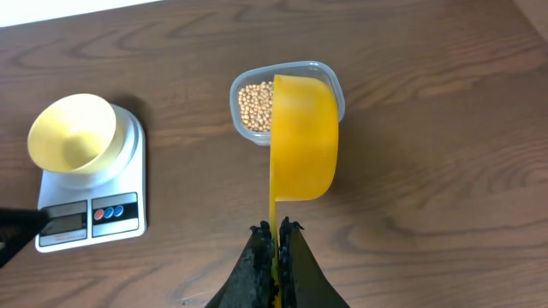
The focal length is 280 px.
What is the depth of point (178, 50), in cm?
53.7
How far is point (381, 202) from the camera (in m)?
0.409
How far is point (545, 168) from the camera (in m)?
0.422
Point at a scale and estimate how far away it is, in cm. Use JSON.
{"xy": [92, 204], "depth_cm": 40.0}
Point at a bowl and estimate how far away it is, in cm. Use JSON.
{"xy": [305, 68], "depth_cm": 42.4}
